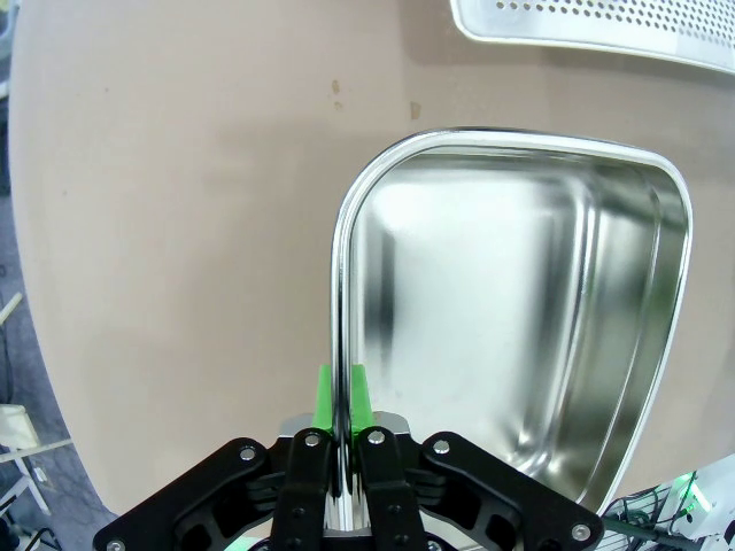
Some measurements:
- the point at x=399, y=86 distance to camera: 27.6 cm.
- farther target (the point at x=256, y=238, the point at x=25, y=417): The point at x=25, y=417.
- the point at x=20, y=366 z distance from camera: 136.1 cm.
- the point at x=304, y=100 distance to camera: 27.9 cm.
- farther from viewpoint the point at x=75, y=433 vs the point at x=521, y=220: The point at x=75, y=433.
